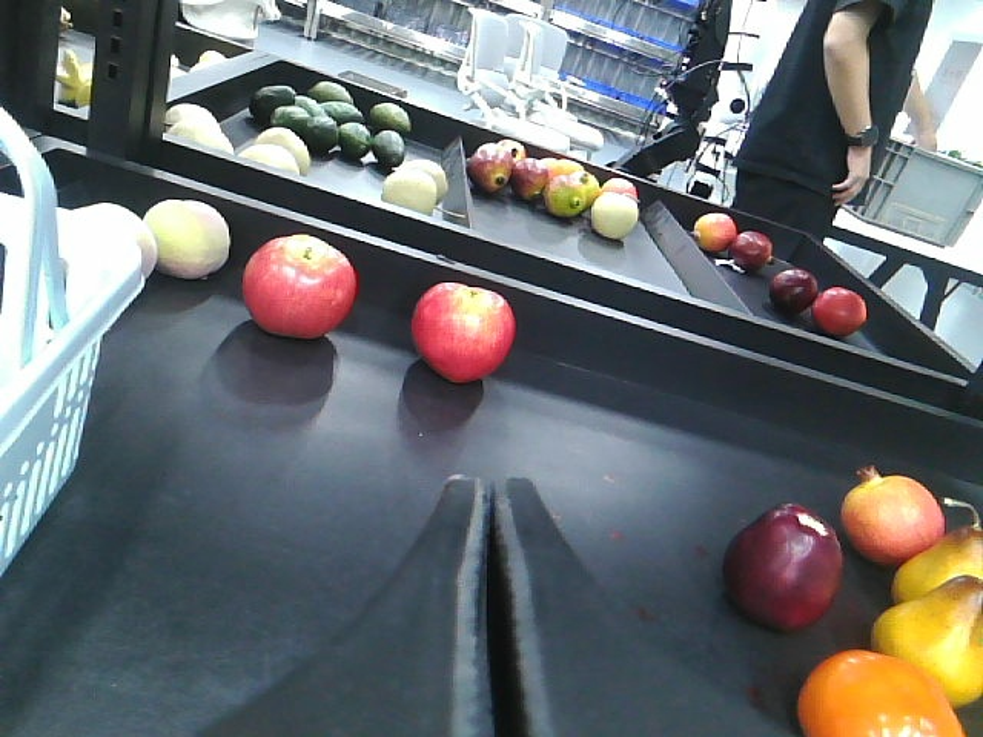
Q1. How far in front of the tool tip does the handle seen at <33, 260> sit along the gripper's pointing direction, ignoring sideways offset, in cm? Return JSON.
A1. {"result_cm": 17.8}

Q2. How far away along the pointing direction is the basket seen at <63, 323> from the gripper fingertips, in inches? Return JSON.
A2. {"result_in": 8.7}

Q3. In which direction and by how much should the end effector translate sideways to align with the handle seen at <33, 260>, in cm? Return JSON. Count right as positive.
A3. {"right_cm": -16.7}

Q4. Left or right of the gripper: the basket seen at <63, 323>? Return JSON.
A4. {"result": "left"}

